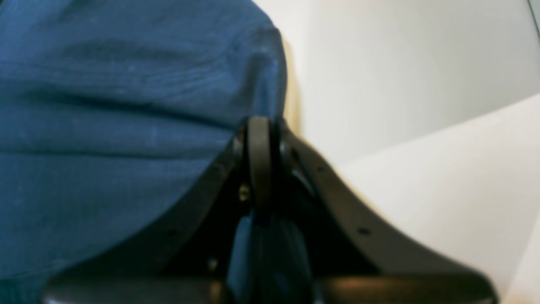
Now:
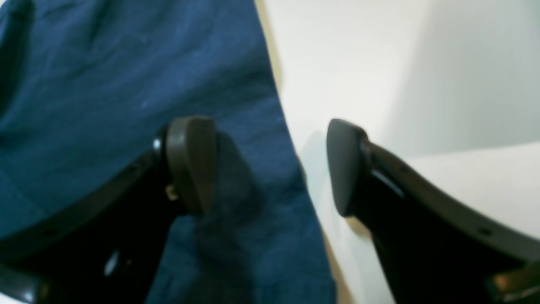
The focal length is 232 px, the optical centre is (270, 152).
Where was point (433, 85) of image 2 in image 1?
[331, 92]
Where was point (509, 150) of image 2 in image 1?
[422, 141]
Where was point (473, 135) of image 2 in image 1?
[382, 133]
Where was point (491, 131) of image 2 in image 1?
[399, 125]
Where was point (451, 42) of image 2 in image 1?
[342, 45]
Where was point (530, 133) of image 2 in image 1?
[441, 118]
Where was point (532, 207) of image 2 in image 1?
[459, 193]
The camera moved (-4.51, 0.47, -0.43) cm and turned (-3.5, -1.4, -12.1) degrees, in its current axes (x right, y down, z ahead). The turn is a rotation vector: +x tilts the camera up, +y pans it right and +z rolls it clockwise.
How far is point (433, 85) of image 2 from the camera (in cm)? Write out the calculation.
Same point in image 1: (331, 92)
Lens distortion: small
Corrected for the turn = (331, 92) rotated by (3.5, 1.4, 12.1) degrees = (351, 91)
Parallax in x = 351 − 433 = -82 px
Pixels from centre = 351 − 270 = 81 px
Depth = (focal length × move right − pixels from centre × move ahead) / parallax = (232 × (-4.51) − 81 × (-0.43)) / (-82) = (-1046.32 − (-34.83)) / (-82) = -1011.49 / (-82) = 12.3 cm
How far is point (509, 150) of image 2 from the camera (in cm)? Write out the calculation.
Same point in image 1: (422, 141)
Lens distortion: small
Corrected for the turn = (422, 141) rotated by (3.5, 1.4, 12.1) degrees = (431, 160)
Parallax in x = 431 − 509 = -78 px
Pixels from centre = 431 − 270 = 161 px
Depth = (focal length × move right − pixels from centre × move ahead) / parallax = (232 × (-4.51) − 161 × (-0.43)) / (-78) = (-1046.32 − (-69.23)) / (-78) = -977.09 / (-78) = 12.5 cm
